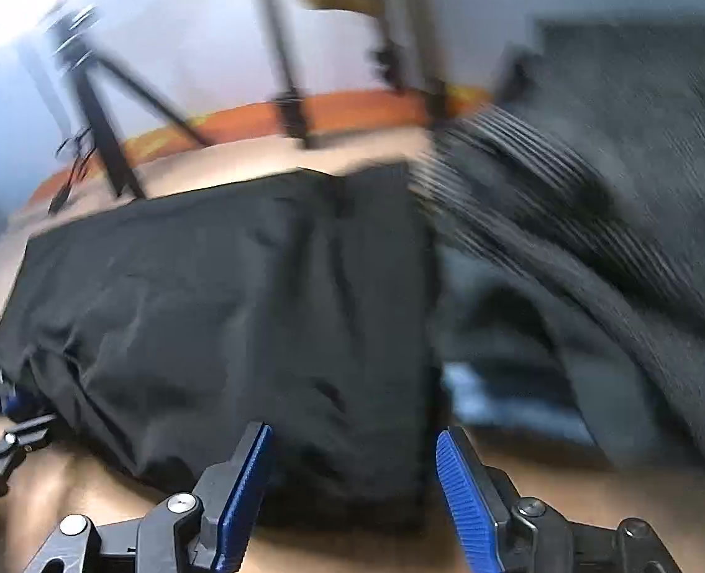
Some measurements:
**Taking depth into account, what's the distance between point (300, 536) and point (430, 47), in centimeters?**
Roughly 38cm in a straight line.

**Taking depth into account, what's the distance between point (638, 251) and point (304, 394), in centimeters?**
Roughly 15cm in a straight line.

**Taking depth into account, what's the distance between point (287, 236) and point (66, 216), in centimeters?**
Roughly 37cm in a straight line.

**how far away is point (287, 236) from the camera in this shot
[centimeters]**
23cm or so.

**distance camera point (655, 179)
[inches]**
About 4in.

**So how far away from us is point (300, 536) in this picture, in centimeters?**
I'd say 14cm.

